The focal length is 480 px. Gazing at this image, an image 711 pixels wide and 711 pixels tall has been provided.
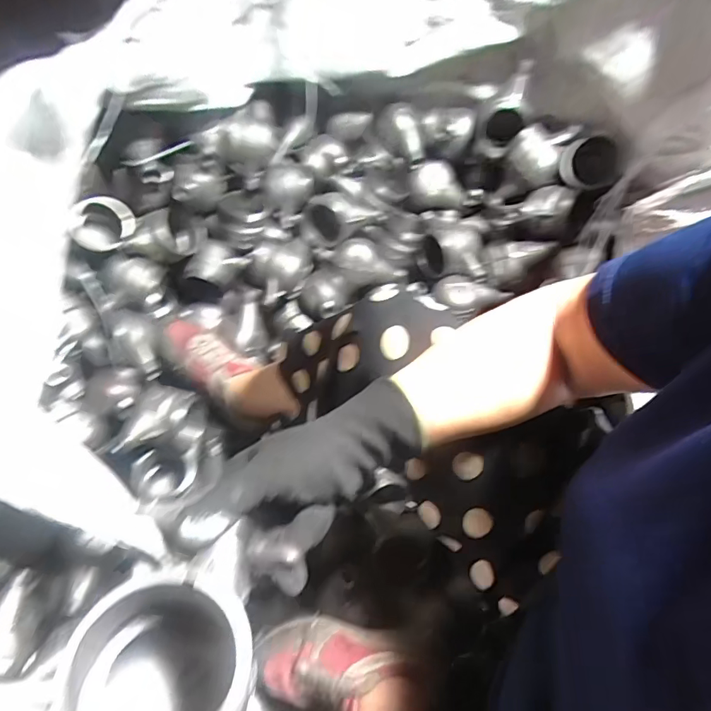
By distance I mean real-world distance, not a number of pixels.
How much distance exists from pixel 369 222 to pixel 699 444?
0.699 meters

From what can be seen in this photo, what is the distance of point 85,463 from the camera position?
0.541m

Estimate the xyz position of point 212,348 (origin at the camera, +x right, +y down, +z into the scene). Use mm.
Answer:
(-220, -10, 736)

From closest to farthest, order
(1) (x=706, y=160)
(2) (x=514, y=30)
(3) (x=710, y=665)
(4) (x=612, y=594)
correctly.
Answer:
(3) (x=710, y=665), (4) (x=612, y=594), (1) (x=706, y=160), (2) (x=514, y=30)

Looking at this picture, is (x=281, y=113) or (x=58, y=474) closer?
(x=58, y=474)

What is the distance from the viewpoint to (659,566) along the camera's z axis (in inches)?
8.08

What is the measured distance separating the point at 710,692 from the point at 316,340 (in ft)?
1.311

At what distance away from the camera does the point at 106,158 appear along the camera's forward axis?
66.3 centimetres

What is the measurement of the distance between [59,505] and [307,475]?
1.208 feet

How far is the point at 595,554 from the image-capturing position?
253 millimetres

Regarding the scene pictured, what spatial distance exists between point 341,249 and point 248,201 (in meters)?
0.175

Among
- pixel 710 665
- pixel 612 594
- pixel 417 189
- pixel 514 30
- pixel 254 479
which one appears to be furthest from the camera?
pixel 417 189

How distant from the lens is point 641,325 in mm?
298

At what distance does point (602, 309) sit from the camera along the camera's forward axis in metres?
0.321

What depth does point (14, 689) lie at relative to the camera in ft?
1.693

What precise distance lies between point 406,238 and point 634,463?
65.1 cm

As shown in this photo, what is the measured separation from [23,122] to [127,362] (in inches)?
12.98

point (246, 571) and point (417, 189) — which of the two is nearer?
point (246, 571)

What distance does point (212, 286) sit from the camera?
2.661ft

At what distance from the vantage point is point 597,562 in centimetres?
24.7

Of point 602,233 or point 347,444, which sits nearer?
point 347,444

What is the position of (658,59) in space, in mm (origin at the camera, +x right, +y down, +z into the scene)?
(348, -340, 551)

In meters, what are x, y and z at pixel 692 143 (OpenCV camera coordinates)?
(0.399, -0.251, 0.568)
